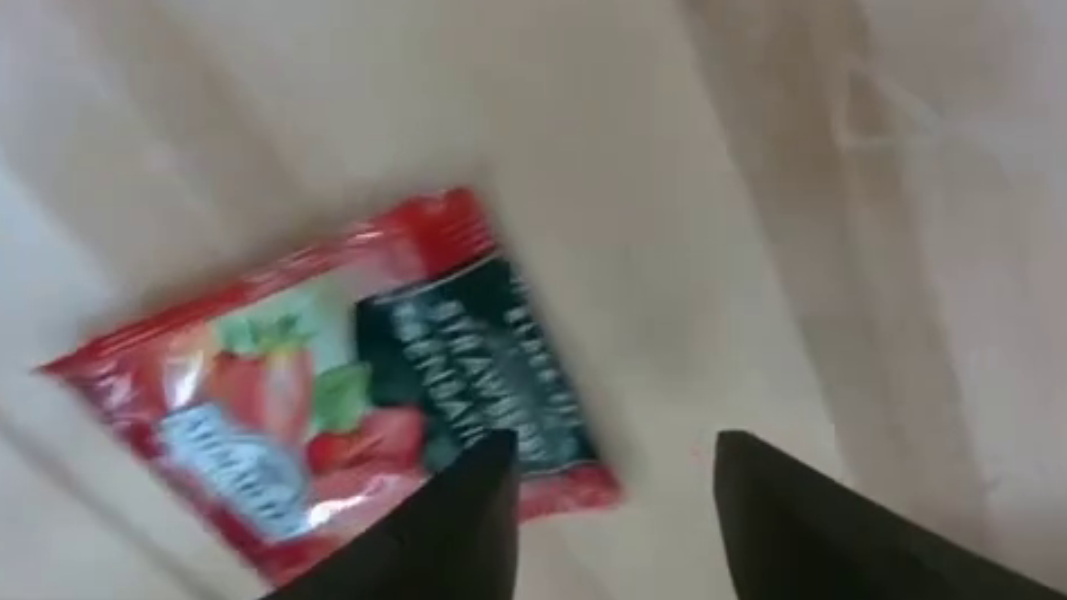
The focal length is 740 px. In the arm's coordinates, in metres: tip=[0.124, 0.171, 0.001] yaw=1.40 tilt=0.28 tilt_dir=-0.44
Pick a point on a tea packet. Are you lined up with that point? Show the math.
Tea packet: at (341, 389)
Where the gripper would land: (619, 397)
Error right in the image ~ -0.045 m
Error up in the image ~ 0.000 m
Image right, in the arm's axes = (cos(yaw), sin(yaw)) = (cos(1.40), sin(1.40)) = (0.170, 0.985)
Image up, in the arm's axes = (-sin(yaw), cos(yaw)) = (-0.985, 0.170)
Move = error right * image right + error up * image up = -0.045 * (0.170, 0.985) + 0.000 * (-0.985, 0.170) = (-0.008, -0.044) m
Goal = tip + move = (0.124, 0.171) + (-0.008, -0.044) = (0.116, 0.127) m
Distance to move = sqrt((-0.008)**2 + (-0.044)**2) = 0.045 m
Lined up (within 0.02 m)? 0.045 >= 0.02, so no
